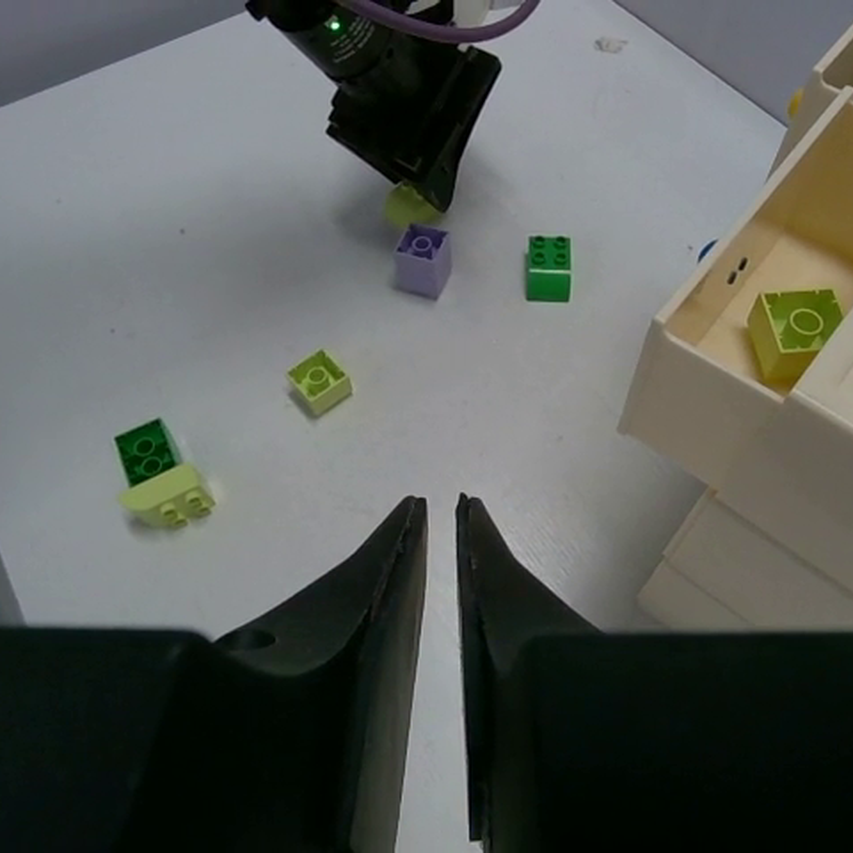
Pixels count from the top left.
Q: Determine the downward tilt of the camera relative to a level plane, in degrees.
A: 61
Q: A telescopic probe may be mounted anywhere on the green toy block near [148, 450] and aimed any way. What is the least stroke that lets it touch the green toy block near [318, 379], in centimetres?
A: 8.4
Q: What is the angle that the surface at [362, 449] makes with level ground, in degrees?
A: 0
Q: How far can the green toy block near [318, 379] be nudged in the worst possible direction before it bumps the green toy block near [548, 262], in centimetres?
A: 14.8
